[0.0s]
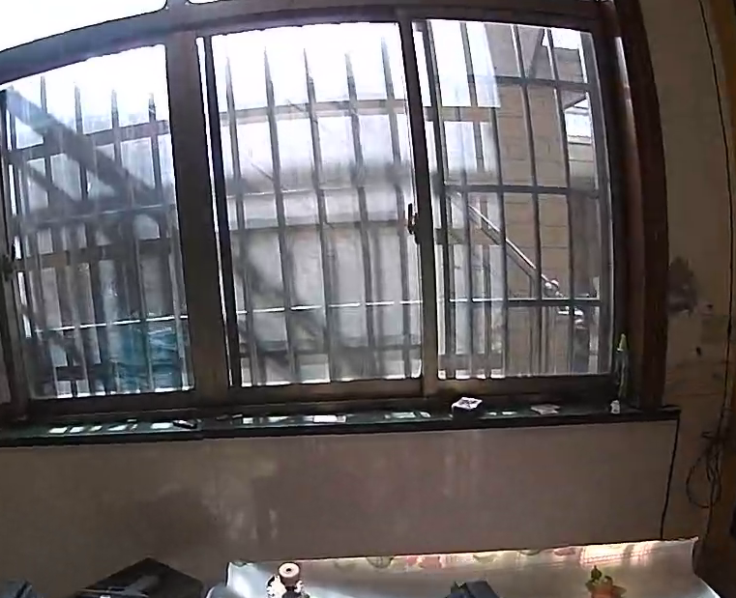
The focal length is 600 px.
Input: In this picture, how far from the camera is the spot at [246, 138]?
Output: 1.61 m
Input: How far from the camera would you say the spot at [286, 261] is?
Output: 1.66 m
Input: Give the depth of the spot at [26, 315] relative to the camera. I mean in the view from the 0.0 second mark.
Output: 1.61 m
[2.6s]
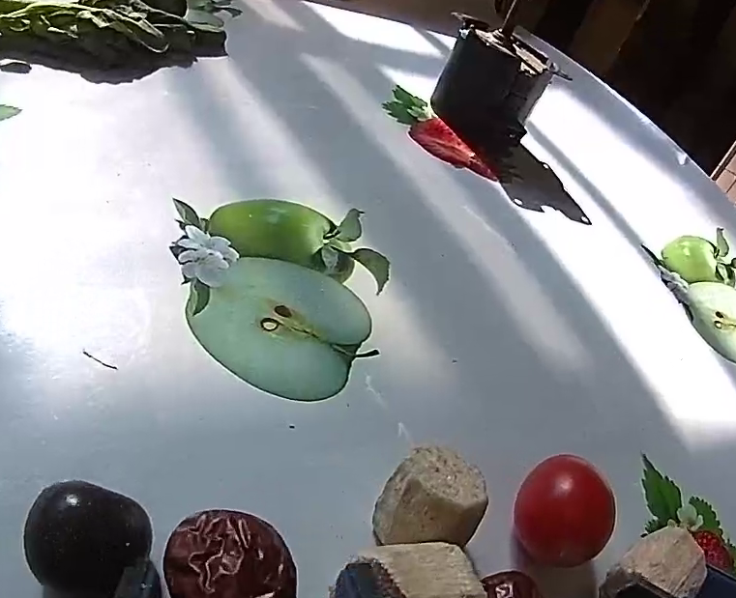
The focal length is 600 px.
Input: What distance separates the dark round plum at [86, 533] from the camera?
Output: 0.10 m
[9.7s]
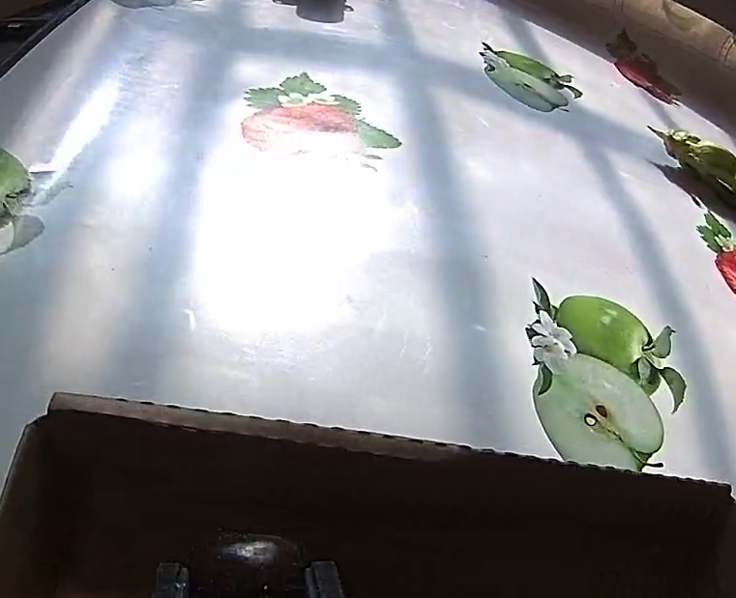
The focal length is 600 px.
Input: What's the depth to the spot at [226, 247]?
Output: 0.22 m
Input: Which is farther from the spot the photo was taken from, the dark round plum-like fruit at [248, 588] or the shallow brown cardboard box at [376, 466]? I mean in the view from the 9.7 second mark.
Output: The shallow brown cardboard box
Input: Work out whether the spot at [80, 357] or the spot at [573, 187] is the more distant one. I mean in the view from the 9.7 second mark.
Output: The spot at [573, 187]
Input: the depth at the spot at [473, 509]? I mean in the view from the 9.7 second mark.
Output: 0.15 m
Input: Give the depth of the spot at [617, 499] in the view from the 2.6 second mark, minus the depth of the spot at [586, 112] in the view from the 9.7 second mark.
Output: -0.20 m
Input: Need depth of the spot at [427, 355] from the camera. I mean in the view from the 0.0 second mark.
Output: 1.67 m
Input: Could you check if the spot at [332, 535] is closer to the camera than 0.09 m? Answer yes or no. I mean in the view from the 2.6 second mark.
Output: No
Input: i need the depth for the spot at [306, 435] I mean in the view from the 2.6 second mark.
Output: 0.15 m
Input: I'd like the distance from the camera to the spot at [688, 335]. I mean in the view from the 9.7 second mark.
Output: 0.25 m
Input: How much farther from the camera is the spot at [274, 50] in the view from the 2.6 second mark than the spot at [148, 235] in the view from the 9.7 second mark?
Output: 0.12 m
